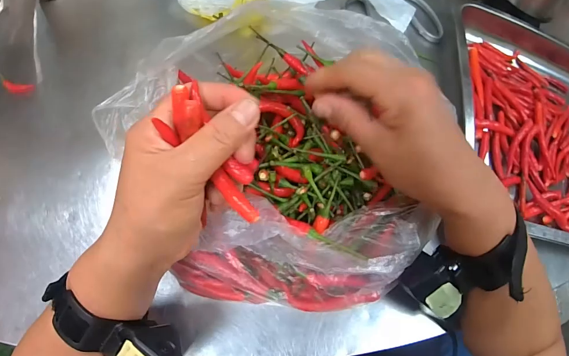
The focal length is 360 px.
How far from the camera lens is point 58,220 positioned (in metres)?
0.307

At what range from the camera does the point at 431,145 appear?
0.653 feet

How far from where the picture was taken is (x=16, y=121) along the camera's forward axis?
0.344 metres

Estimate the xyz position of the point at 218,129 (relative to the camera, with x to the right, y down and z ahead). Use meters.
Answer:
(-0.034, -0.025, 0.183)

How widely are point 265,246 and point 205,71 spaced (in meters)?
0.179

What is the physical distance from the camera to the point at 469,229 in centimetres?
21.2

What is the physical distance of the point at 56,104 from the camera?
356mm

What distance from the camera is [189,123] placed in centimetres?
18.7

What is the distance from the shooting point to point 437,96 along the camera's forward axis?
0.655 ft

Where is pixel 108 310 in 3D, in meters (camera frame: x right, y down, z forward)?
(-0.106, 0.088, 0.197)

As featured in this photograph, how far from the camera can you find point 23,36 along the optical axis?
406mm

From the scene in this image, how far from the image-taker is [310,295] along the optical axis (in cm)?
25.1

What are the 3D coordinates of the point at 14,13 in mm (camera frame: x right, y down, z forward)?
(-453, -279, 435)
